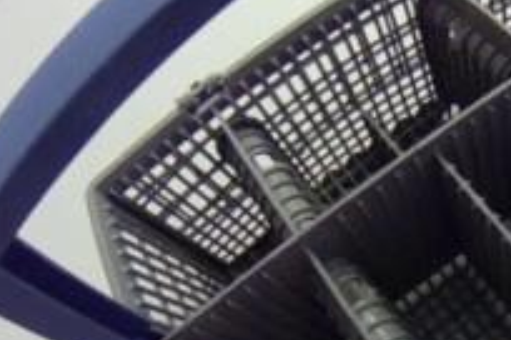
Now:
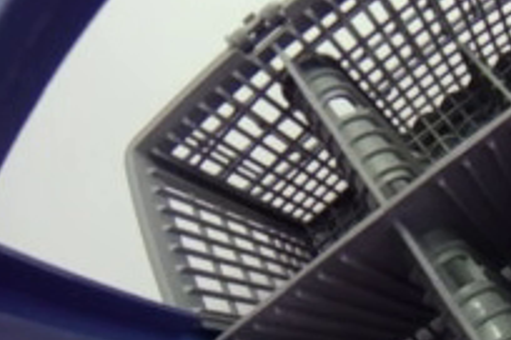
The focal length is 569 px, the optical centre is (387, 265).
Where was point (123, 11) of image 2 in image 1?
hidden
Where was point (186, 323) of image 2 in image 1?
[139, 326]
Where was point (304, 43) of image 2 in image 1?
[236, 108]
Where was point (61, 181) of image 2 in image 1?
hidden
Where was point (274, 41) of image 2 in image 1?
[213, 105]
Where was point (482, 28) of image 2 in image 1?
[382, 99]
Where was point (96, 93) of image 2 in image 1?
hidden
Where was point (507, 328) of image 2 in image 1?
[392, 333]
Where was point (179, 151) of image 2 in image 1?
[129, 192]
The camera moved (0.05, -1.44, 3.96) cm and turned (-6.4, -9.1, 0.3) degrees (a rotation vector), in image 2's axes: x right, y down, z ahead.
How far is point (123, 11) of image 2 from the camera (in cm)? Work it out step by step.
In image 1: hidden, so can't triangulate
Depth ≈ 37.3 cm
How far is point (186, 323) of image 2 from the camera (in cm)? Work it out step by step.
In image 1: (139, 326)
Lens distortion: too large to triangulate
Depth ≈ 13.5 cm
